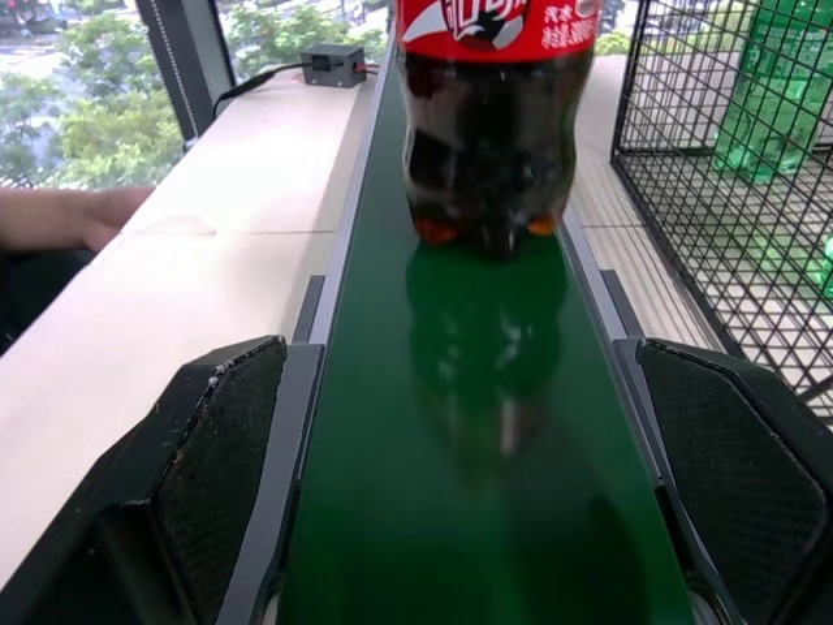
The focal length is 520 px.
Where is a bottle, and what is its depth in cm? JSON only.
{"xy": [492, 70], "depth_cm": 14.9}
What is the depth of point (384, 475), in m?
0.115
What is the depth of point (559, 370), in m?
0.138
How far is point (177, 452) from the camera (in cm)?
6.1
